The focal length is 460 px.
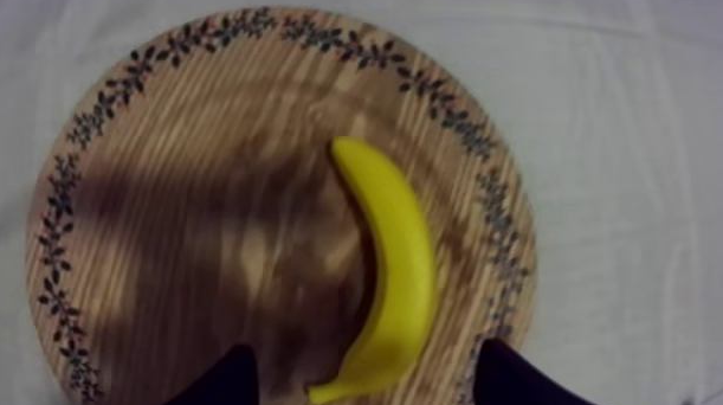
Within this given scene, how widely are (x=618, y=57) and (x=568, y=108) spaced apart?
89 millimetres

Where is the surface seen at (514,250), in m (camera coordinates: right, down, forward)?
(0.102, 0.032, 0.293)

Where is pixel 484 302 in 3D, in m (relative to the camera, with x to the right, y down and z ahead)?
(0.077, 0.063, 0.277)

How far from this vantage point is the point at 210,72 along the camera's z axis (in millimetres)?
283

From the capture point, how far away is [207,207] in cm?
27.7

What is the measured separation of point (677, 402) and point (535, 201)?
0.843 feet

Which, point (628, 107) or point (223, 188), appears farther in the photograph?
point (628, 107)

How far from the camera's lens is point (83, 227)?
0.260 meters

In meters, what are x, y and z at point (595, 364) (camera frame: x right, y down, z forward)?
(0.186, 0.127, 0.313)

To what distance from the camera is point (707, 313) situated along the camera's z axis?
0.345 m

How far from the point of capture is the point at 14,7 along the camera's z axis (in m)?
0.279

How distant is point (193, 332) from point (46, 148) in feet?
0.563

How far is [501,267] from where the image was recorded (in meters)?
0.288

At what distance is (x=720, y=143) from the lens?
37.1cm

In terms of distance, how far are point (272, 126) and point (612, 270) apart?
0.281 metres

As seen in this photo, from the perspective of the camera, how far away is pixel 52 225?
0.833 feet

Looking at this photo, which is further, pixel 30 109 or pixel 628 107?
pixel 628 107

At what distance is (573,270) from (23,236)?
40.9cm

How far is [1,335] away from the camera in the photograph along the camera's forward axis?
9.88 inches

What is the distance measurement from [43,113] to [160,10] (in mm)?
116

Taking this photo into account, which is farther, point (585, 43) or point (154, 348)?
point (585, 43)
